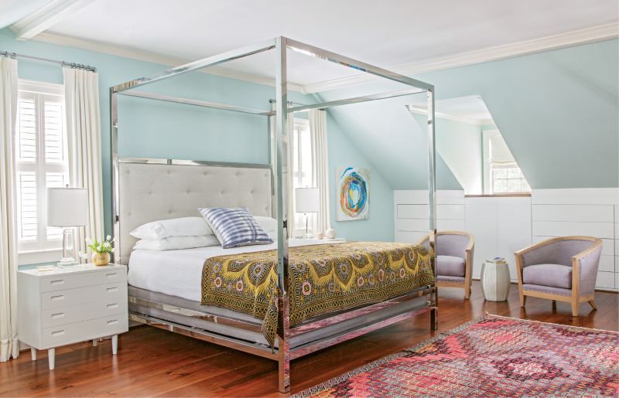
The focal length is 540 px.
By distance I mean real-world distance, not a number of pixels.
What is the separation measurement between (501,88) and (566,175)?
155cm

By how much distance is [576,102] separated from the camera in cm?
573

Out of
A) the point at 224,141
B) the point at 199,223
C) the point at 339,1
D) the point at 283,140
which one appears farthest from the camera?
the point at 224,141

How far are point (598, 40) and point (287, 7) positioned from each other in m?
2.90

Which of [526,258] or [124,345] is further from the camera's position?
[526,258]

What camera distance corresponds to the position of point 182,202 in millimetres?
5395

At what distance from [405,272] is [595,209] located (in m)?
3.45

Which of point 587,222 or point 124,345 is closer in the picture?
point 124,345

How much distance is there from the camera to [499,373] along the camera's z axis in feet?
11.8

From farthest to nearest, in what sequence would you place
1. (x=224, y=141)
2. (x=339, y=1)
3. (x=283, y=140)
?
(x=224, y=141)
(x=339, y=1)
(x=283, y=140)

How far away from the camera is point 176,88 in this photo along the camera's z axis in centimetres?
560

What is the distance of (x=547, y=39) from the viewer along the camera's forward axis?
5125 mm

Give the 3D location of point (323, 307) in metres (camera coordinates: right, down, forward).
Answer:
(0.09, 0.73, 3.62)

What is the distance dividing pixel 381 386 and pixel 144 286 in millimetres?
2171

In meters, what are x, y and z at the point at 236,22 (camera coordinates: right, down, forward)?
(-0.61, -1.47, 4.47)

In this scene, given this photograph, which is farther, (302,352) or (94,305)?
(94,305)

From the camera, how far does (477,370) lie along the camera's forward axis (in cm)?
366

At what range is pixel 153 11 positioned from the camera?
4.16m

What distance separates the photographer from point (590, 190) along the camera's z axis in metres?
6.63

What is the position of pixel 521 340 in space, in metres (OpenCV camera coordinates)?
(1.72, 1.15, 4.39)

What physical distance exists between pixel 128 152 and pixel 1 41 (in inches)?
54.6

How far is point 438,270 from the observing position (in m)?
6.33

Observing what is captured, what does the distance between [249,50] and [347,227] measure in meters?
4.63
